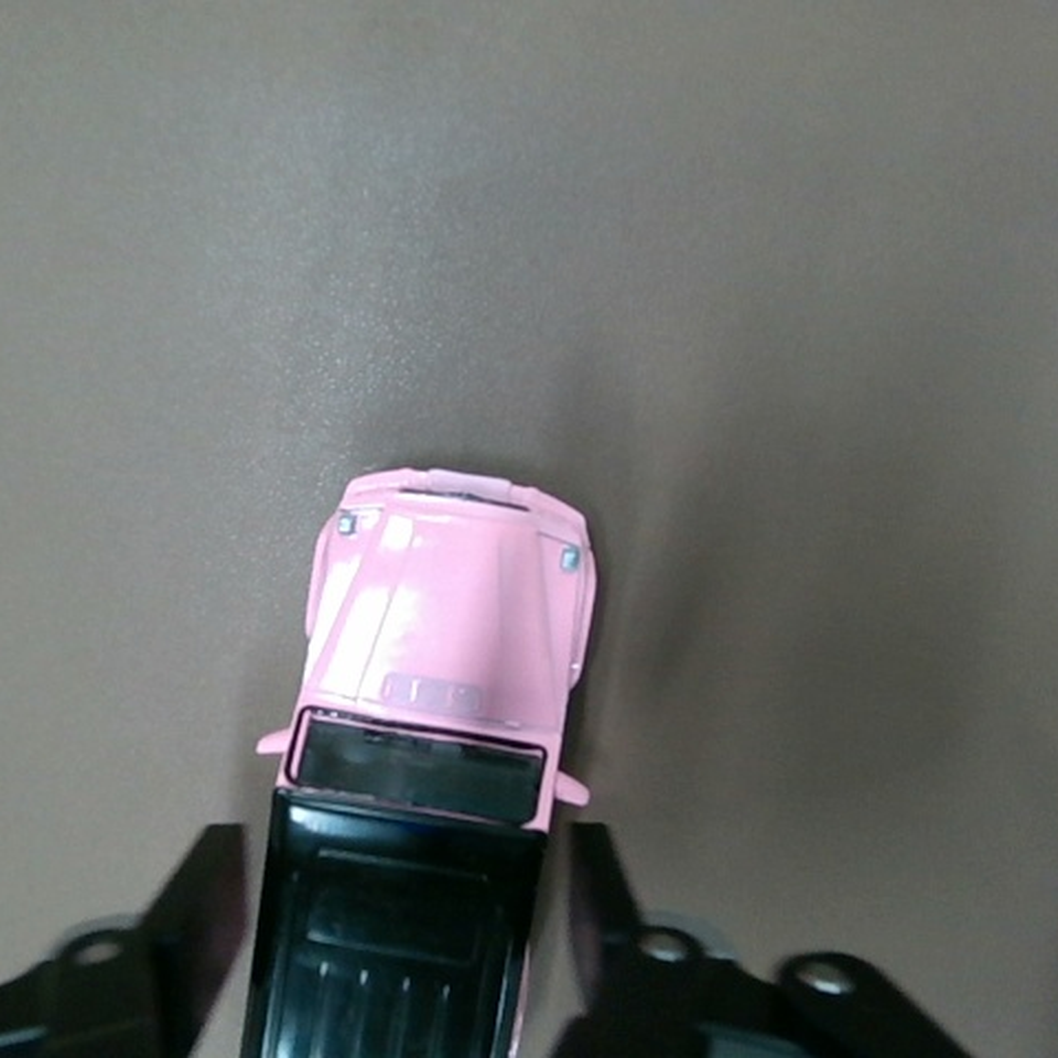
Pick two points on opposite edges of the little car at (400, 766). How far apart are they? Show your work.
Actual span ≈ 4.7 cm
Opposite edges: (282, 760), (566, 775)
Apparent span = √((566 - 282)² + (775 - 760)²) = 284 px
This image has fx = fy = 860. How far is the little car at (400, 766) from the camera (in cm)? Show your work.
Distance = focal length × actual span / apparent span = 860 × 4.7 / 284 = 14.2 cm
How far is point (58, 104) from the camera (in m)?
0.17
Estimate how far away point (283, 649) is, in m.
0.18
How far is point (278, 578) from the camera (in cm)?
17.8
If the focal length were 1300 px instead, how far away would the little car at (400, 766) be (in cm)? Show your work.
Distance = focal length × actual span / apparent span = 1300 × 4.7 / 284 = 21.5 cm
